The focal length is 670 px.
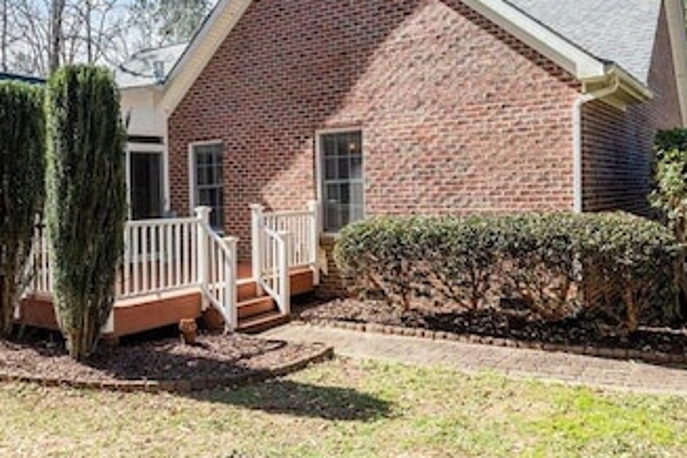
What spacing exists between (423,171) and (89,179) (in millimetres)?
5138

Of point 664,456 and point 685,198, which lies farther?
point 685,198

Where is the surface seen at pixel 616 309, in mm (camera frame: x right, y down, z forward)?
(3172, 923, 8184)

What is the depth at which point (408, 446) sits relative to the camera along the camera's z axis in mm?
5022

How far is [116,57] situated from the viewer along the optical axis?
84.9 ft

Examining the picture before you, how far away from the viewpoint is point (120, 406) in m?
5.86

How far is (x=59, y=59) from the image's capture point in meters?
24.9

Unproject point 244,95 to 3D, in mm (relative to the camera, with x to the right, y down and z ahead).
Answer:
(-1763, -2375, 11669)

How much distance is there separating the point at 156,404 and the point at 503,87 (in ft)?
20.8

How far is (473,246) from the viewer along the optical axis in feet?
27.3

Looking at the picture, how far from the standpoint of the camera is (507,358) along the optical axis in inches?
307

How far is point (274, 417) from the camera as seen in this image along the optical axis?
18.5 feet

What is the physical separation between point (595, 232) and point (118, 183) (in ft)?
17.2

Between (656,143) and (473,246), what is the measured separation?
10.4 ft

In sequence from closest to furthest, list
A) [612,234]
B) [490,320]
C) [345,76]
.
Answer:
[612,234]
[490,320]
[345,76]

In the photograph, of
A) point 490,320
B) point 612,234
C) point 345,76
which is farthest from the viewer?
point 345,76

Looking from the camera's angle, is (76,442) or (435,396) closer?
(76,442)

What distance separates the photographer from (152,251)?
808 cm

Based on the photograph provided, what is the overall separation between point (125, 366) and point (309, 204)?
4855 millimetres

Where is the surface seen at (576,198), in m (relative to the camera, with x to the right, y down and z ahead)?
(3.02, -0.42, 9.00)

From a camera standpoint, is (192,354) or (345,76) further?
(345,76)

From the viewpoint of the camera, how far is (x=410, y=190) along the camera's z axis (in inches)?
403

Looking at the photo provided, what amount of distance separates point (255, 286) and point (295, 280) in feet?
3.42
